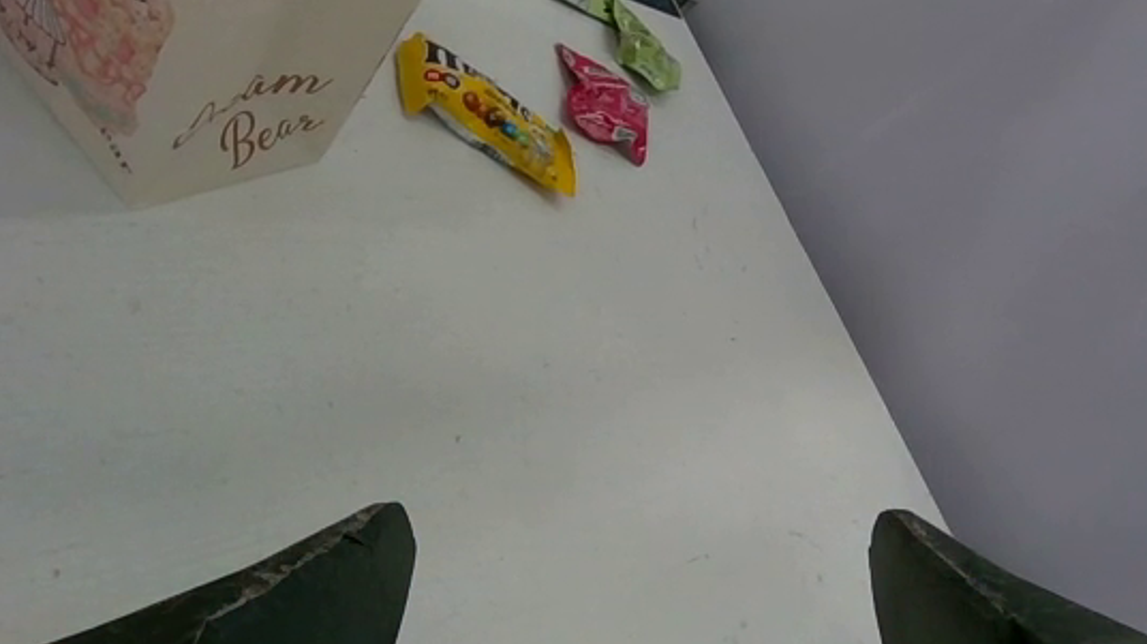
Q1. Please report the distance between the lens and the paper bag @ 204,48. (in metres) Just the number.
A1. 0.312

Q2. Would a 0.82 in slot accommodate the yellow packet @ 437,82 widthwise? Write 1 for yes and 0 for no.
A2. 0

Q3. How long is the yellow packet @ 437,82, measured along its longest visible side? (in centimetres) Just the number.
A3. 13.1

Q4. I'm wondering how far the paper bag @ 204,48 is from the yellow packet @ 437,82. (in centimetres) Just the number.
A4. 21.4

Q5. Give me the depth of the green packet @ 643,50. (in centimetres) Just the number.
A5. 74.0

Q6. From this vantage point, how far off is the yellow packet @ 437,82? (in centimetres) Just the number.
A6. 51.2

